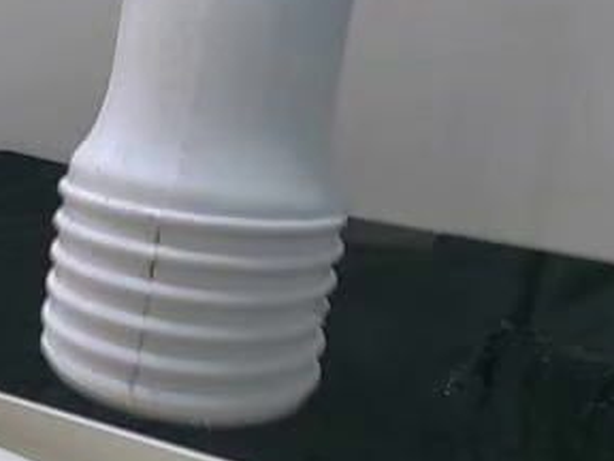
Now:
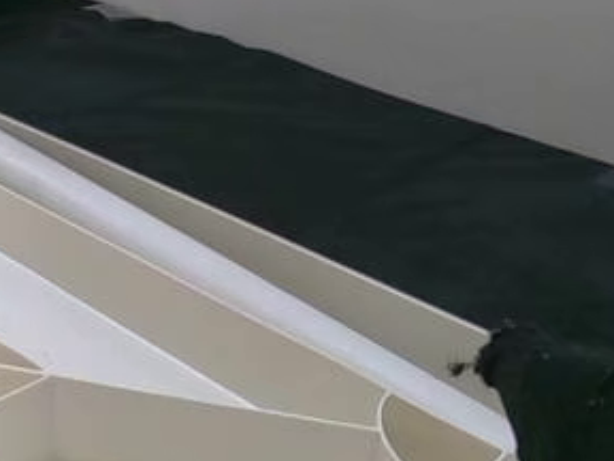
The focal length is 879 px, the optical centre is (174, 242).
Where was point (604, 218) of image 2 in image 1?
[352, 280]
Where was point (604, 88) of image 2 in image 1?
[328, 147]
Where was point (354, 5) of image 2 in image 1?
[84, 95]
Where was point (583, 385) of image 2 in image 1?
on the gripper
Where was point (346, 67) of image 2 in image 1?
hidden
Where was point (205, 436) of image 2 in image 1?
out of view
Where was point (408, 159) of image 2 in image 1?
hidden
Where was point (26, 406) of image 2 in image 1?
out of view
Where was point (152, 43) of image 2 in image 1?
out of view
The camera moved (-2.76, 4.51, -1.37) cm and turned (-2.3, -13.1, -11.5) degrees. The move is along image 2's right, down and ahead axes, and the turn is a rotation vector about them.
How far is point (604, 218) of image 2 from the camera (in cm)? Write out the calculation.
Same point in image 1: (352, 280)
Lens distortion: small
With the camera's turn undone = (352, 280) rotated by (2.3, 13.1, 11.5) degrees = (565, 305)
Shift in y = 305 − 218 = 87 px
Pixels from centre = 305 − 242 = 63 px
Depth = (focal length × move down − pixels from centre × move ahead) ÷ shift = (879 × 4.51 − 63 × (-1.37)) ÷ 87 = (3964.29 − (-86.31)) ÷ 87 = 4050.6 ÷ 87 = 46.6 cm
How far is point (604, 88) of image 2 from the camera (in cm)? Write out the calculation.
Same point in image 1: (328, 147)
Lens distortion: small
With the camera's turn undone = (328, 147) rotated by (2.3, 13.1, 11.5) degrees = (569, 159)
Shift in y = 159 − 88 = 71 px
Pixels from centre = 159 − 242 = -83 px
Depth = (focal length × move down − pixels from centre × move ahead) ÷ shift = (879 × 4.51 − (-83) × (-1.37)) ÷ 71 = (3964.29 − 113.71) ÷ 71 = 3850.58 ÷ 71 = 54.2 cm
